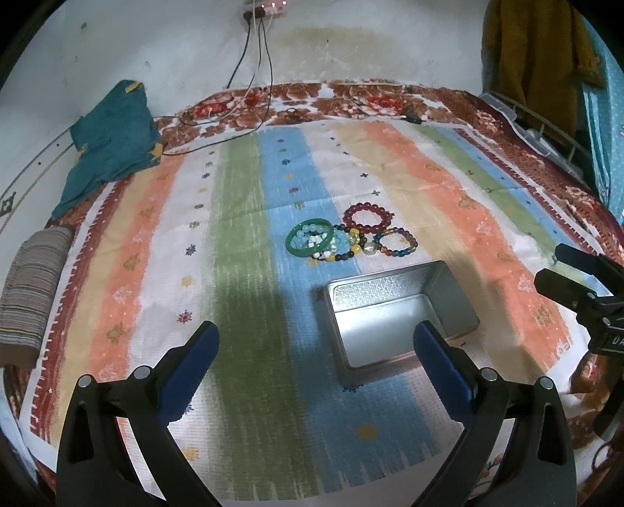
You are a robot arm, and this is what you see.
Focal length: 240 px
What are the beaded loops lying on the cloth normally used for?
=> Wearing around the wrist
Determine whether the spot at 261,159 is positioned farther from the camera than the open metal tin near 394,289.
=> Yes
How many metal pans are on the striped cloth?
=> There is one metal pan on the striped cloth.
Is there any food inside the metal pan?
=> No, it's empty.
